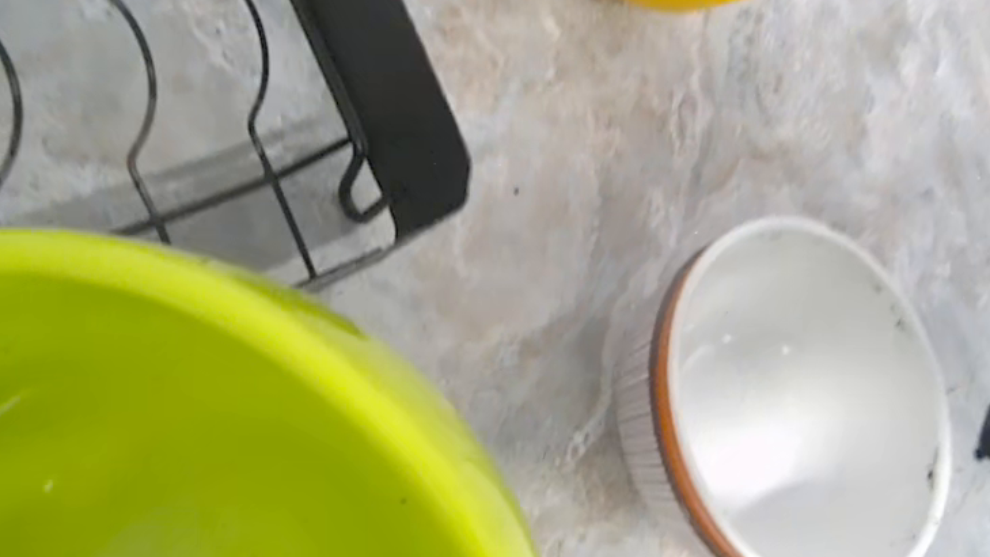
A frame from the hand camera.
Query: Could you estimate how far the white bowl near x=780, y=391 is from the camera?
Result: 34.2 centimetres
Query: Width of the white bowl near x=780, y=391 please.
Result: 11.9 centimetres
